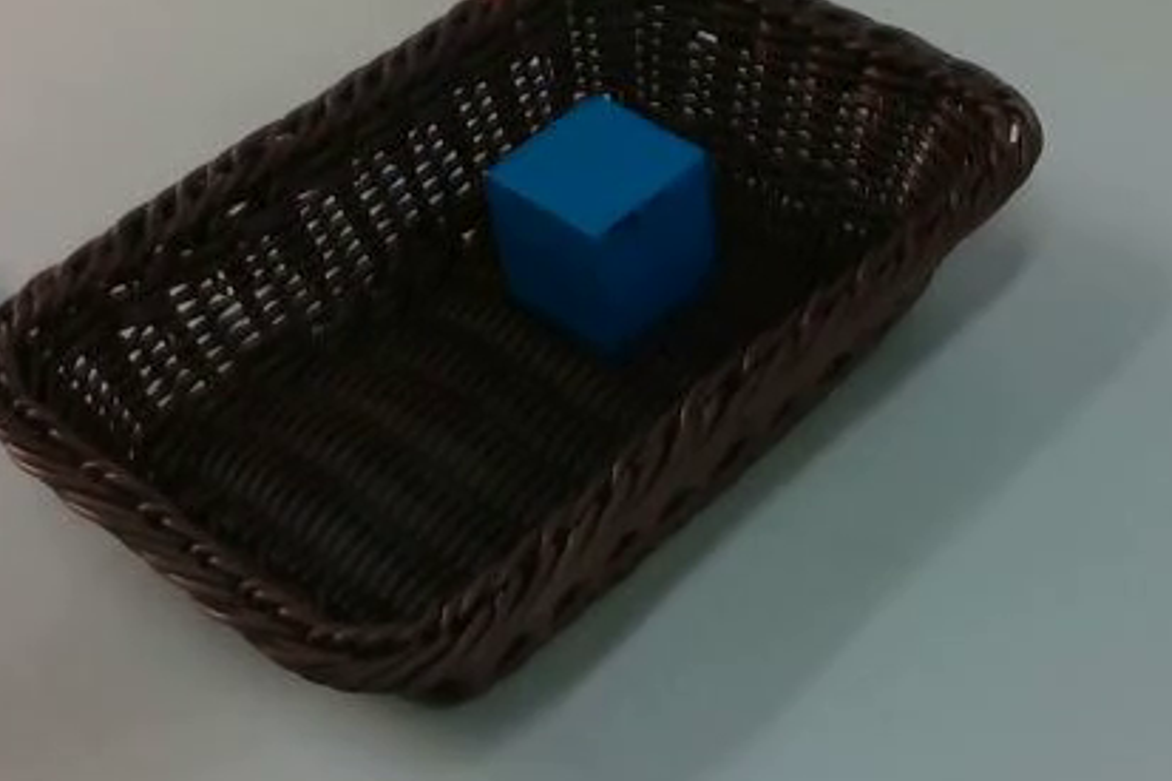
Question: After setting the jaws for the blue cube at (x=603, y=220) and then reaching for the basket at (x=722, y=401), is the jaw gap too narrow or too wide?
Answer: too narrow

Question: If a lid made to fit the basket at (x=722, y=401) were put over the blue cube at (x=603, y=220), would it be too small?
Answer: no

